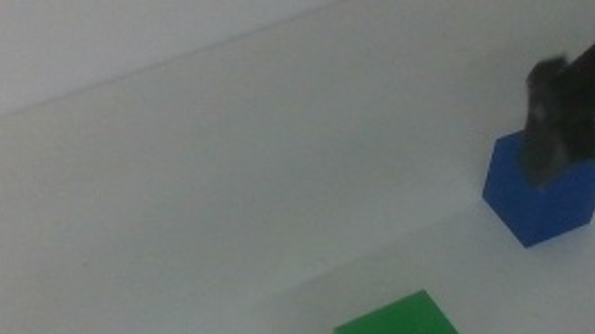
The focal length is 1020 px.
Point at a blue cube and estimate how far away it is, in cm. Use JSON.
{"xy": [539, 209], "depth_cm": 61.2}
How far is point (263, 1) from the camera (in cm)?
76.3
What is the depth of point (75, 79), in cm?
71.3
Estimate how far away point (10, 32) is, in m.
0.66
